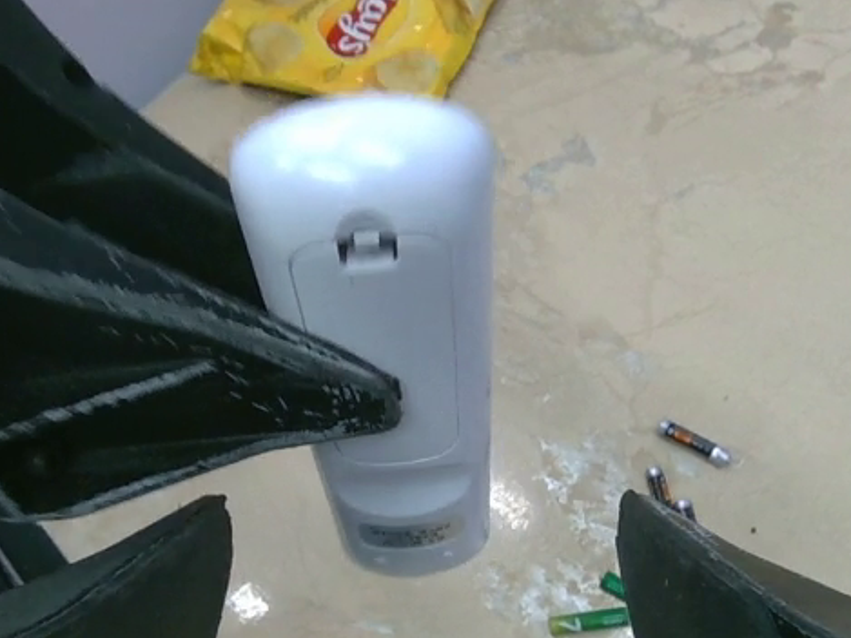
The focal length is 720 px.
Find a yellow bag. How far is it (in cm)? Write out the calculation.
Position in the image: (287, 33)
Edges: (200, 37), (476, 37)
Size in pixels = 476 - 200 = 276 px
True size ≈ 23.2 cm
Depth = focal length * true size / size in pixels = 720 * 23.2 / 276 = 60.5 cm
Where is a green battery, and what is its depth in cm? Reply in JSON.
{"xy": [597, 620], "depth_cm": 38.9}
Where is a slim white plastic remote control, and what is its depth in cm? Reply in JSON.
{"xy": [363, 194], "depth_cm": 11.3}
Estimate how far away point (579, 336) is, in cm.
46.0
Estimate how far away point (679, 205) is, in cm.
48.1
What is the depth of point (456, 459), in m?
0.164
